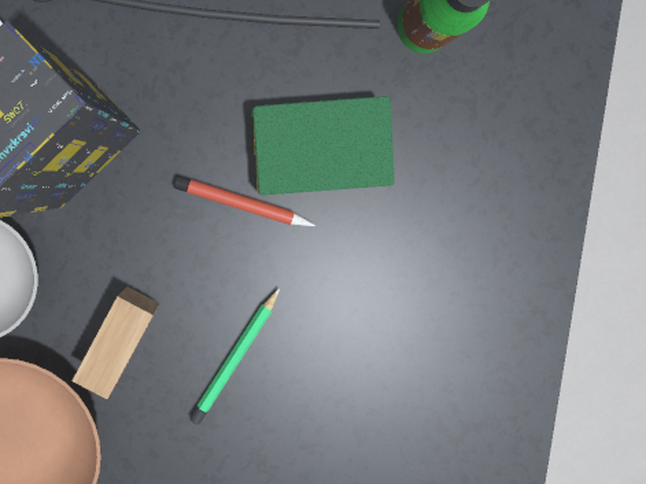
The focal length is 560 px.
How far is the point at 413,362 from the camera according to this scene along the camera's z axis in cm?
52.6

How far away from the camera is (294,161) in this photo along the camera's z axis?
0.457m

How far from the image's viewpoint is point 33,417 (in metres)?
0.474

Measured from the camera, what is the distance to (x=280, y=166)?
1.495 feet

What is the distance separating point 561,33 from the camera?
1.681 ft

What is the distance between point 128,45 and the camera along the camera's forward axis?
0.456 metres

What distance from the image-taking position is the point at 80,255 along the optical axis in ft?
1.539

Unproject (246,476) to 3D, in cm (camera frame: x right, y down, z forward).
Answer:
(-7.1, 21.3, 51.4)

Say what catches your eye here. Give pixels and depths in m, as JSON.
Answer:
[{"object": "bottle", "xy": [446, 6], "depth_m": 0.411}, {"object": "block", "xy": [115, 342], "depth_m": 0.441}]

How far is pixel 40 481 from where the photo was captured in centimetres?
47.9

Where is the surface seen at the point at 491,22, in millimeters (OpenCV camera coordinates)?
(140, -187, 502)
